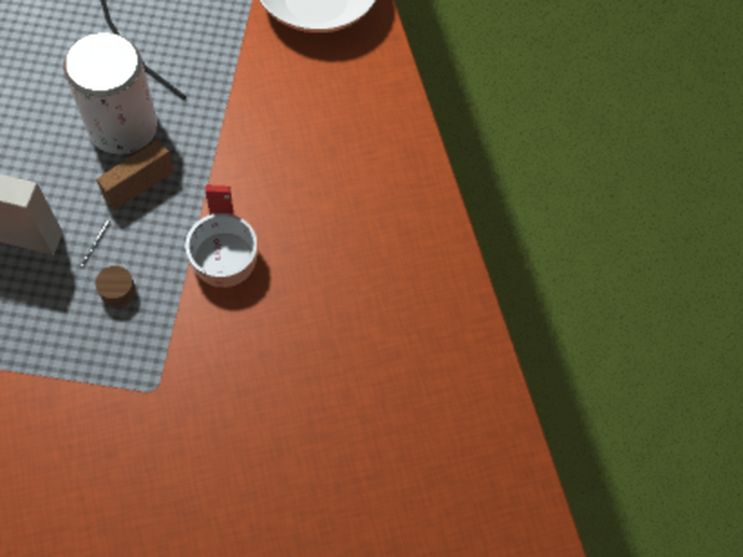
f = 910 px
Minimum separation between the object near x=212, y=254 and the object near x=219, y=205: 0.7 centimeters
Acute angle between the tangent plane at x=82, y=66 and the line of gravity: 90 deg
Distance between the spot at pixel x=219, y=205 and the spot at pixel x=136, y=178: 9.1 centimeters
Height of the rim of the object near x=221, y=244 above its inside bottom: 3.0 centimeters
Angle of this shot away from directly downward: 25 deg
